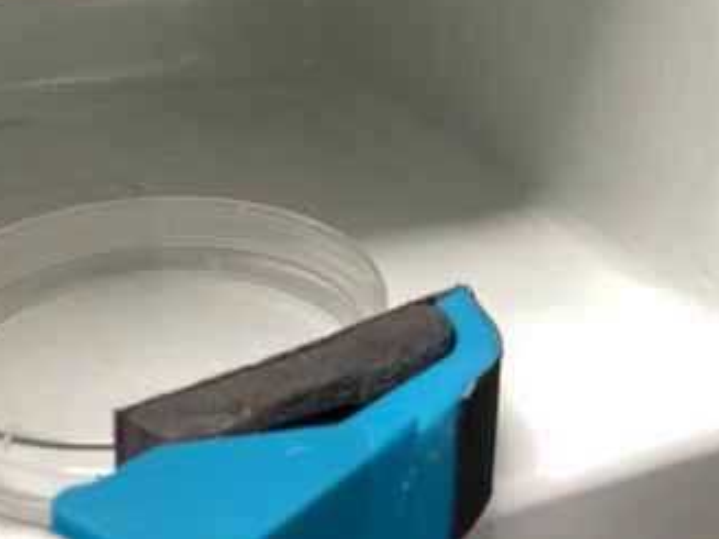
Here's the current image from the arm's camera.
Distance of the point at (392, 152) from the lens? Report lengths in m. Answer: Approx. 0.330 metres.
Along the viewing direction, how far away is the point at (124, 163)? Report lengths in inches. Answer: Approx. 12.7 inches.
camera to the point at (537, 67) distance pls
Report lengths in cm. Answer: Approx. 27.6 centimetres.
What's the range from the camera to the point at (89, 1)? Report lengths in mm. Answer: Approx. 383 millimetres.
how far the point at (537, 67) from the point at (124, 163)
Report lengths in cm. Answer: Approx. 13.8 centimetres.
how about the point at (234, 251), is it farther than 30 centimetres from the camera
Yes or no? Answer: No.
